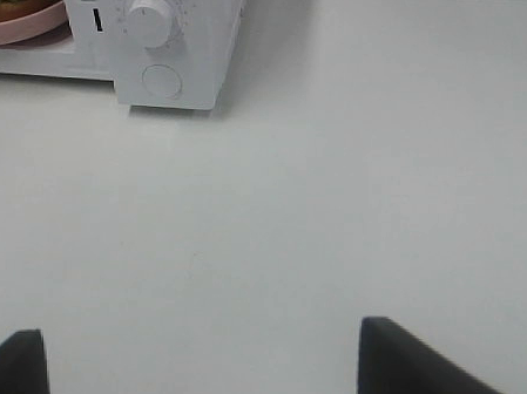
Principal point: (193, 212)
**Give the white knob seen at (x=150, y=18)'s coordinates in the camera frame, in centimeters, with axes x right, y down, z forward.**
(-3.3, -14.8, 45.0)

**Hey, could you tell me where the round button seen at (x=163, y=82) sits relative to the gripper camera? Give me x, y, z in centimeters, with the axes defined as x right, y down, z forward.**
(-2.7, -11.2, 51.3)

